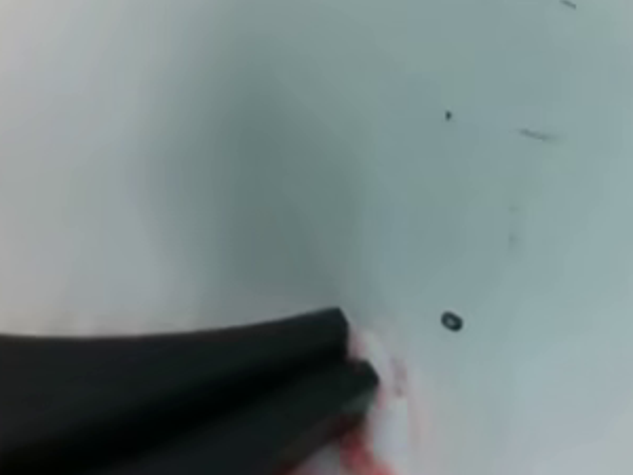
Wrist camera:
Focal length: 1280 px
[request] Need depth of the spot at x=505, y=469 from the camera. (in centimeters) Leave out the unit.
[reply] 22.4
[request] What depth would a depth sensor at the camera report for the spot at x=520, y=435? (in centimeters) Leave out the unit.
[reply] 22.3
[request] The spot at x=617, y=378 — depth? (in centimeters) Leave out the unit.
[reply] 21.7
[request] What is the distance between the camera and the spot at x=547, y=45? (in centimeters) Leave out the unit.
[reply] 22.0
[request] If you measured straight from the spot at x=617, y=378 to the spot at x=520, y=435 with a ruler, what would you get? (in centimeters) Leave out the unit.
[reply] 2.0
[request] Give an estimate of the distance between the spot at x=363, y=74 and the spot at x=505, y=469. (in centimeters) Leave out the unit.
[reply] 7.4
